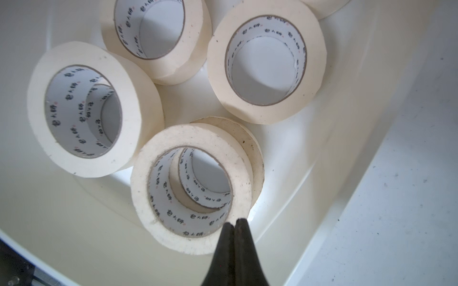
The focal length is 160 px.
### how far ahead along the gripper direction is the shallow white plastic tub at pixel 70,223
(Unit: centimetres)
6.7 centimetres

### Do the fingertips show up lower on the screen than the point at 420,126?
yes

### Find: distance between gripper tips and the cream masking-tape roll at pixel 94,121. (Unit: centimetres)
22.0 centimetres

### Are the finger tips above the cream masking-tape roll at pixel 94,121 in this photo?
no

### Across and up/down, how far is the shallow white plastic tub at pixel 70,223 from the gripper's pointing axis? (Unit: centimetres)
left by 19.7 centimetres / down by 8.1 centimetres

